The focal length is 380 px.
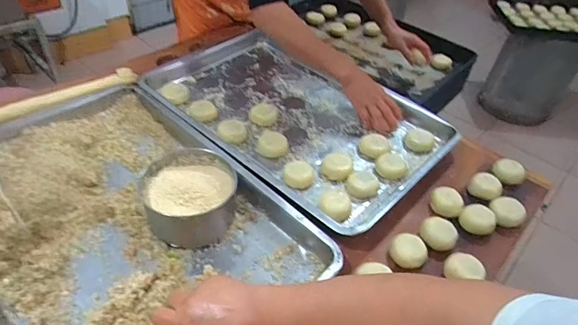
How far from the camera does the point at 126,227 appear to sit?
0.59 metres

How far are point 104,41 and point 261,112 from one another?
6.069ft

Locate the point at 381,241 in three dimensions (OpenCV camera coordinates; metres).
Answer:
(0.149, 0.126, 0.606)

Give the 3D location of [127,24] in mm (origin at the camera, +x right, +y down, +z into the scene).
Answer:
(-993, -851, 2329)

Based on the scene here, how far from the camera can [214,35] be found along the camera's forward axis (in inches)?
42.19

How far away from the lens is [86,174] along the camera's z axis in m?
0.64

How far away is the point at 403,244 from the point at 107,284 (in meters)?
0.43

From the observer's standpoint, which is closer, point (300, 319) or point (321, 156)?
point (300, 319)

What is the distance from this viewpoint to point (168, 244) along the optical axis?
0.57 meters

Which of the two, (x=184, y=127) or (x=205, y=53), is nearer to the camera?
(x=184, y=127)

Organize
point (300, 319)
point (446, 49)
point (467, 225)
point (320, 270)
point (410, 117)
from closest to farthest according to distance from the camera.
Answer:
point (300, 319)
point (320, 270)
point (467, 225)
point (410, 117)
point (446, 49)

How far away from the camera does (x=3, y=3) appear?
1.39 m

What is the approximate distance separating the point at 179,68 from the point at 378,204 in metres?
0.58

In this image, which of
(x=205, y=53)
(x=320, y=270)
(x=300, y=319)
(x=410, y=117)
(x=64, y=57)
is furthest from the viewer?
(x=64, y=57)

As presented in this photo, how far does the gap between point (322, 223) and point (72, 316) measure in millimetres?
359

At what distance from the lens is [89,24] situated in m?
2.11

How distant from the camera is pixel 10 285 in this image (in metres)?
0.50

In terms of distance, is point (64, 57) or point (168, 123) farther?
point (64, 57)

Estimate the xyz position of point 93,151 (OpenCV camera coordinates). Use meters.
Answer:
(-0.352, -0.020, 0.680)

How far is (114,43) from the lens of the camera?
7.502 feet

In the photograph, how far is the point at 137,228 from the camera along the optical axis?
582 mm

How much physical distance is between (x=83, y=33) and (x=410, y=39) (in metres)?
1.87

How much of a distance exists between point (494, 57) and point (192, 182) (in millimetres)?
2148
